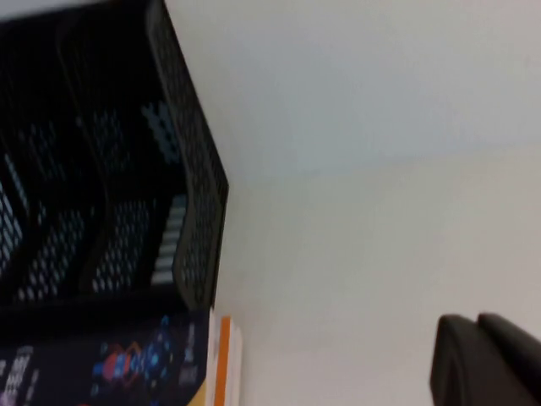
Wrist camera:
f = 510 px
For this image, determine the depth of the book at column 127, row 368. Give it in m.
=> 0.410 meters.
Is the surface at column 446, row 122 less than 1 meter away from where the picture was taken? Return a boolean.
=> True
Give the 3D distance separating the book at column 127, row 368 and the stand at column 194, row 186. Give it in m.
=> 0.184 meters.
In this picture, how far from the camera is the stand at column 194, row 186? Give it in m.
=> 0.508 meters.
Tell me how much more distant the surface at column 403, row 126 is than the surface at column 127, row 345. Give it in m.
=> 0.190 meters.
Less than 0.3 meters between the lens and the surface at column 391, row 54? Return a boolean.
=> False
